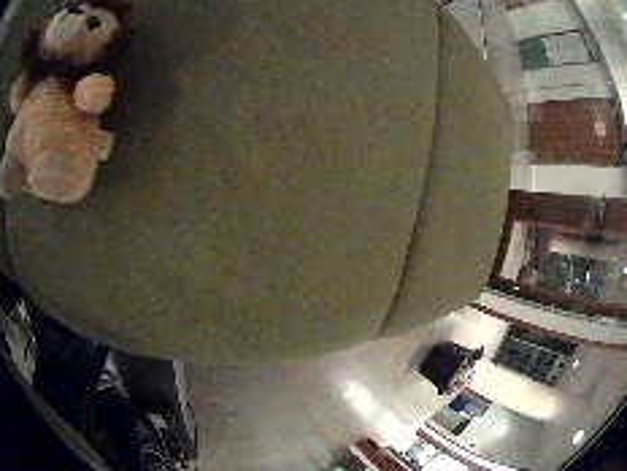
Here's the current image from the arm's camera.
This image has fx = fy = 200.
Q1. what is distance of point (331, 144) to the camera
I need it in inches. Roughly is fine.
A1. about 7 inches

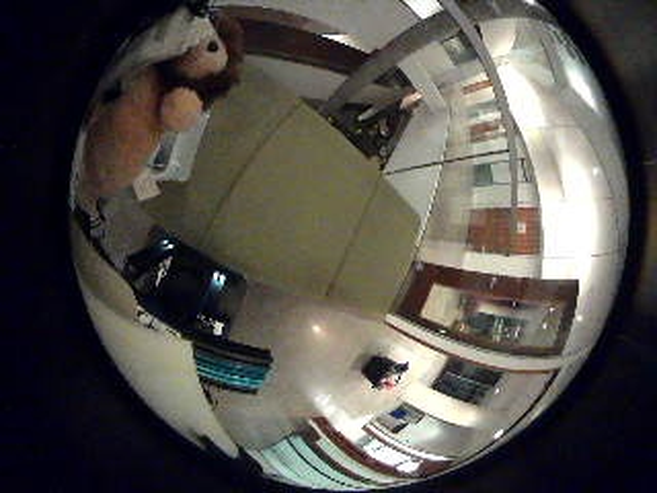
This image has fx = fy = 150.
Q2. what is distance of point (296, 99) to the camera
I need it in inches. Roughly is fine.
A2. about 23 inches

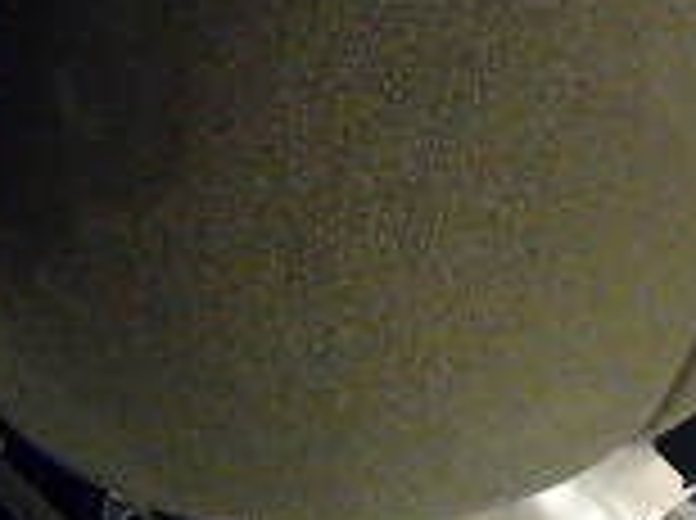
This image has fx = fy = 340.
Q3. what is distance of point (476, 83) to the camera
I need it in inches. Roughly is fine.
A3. about 3 inches

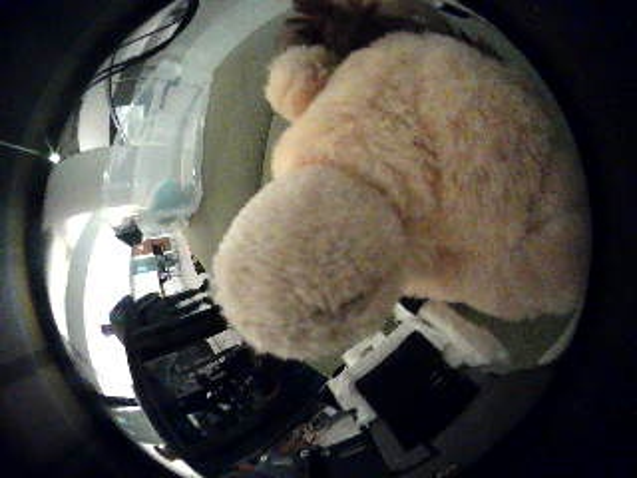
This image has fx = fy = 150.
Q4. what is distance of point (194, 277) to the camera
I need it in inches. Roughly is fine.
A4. about 93 inches

